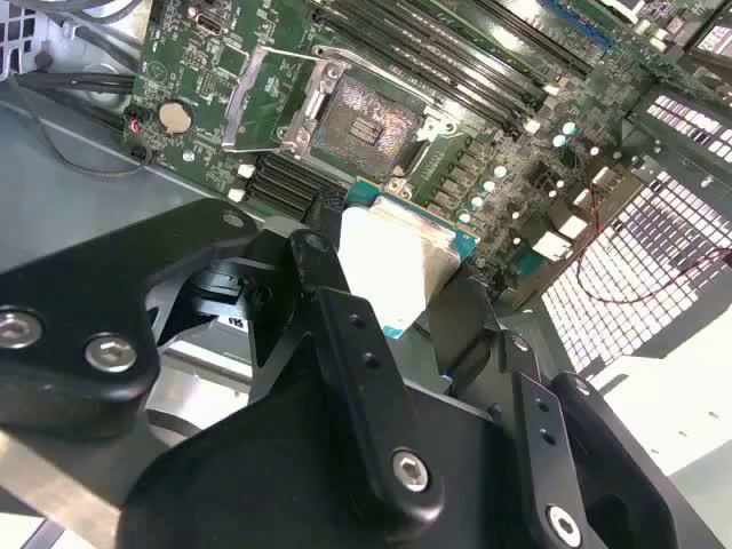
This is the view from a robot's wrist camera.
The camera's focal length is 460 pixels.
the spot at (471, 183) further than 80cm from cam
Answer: nope
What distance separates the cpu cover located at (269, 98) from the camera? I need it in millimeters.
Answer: Its depth is about 288mm.
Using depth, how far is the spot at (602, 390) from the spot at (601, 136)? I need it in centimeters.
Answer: That's roughly 16.5cm.
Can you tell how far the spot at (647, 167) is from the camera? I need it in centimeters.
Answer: I'd say 27.9cm.
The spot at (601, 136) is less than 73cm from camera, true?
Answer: yep
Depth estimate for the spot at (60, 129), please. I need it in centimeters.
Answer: It's 29.2cm away.
